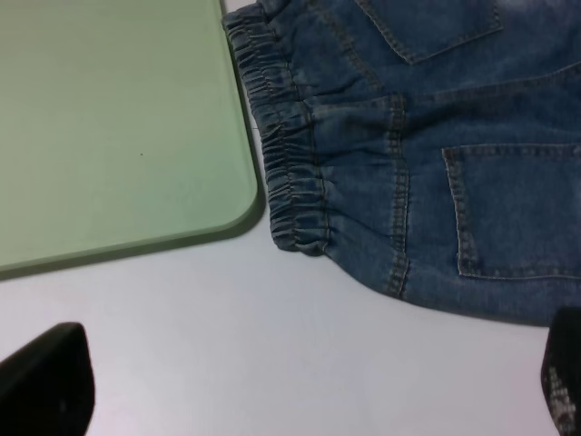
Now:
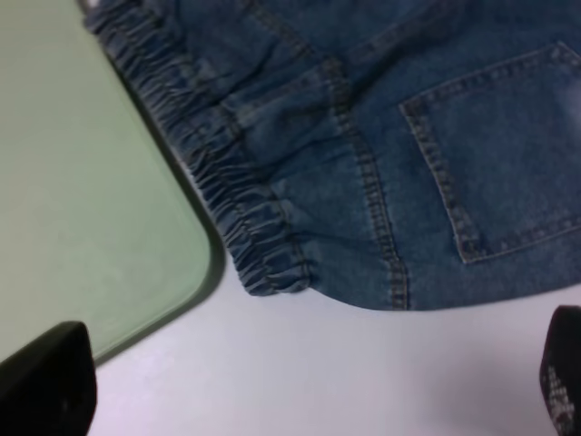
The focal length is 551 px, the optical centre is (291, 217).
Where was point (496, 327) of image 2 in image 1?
[473, 332]
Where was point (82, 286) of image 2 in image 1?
[141, 193]
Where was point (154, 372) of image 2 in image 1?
[171, 274]
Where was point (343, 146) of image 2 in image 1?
[388, 159]
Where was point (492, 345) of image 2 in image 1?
[465, 345]
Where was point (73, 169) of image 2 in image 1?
[170, 114]
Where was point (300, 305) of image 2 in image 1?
[311, 268]
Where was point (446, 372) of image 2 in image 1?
[418, 353]
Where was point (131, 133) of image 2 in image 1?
[225, 104]
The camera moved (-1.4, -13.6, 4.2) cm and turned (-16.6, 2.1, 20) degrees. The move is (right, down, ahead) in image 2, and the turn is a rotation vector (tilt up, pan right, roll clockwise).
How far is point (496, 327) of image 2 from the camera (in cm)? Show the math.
Match in image 1: (473, 332)
Lens distortion: small
With the camera's turn undone = (473, 332) rotated by (16.6, -2.1, -20) degrees = (451, 109)
Shift in y = 109 - 327 = -218 px
Pixels from centre = 109 - 217 = -108 px
Depth = (focal length × move down - pixels from centre × move ahead) / shift = (551 × (-13.6) - (-108) × 4.2) / (-218) = (-7493.6 - (-453.6)) / (-218) = -7040 / (-218) = 32.3 cm
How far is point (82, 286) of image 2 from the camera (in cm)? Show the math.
Match in image 1: (141, 193)
Lens distortion: small
With the camera's turn undone = (141, 193) rotated by (16.6, -2.1, -20) degrees = (85, 90)
Shift in y = 90 - 286 = -196 px
Pixels from centre = 90 - 217 = -127 px
Depth = (focal length × move down - pixels from centre × move ahead) / shift = (551 × (-13.6) - (-127) × 4.2) / (-196) = (-7493.6 - (-533.4)) / (-196) = -6960.2 / (-196) = 35.5 cm
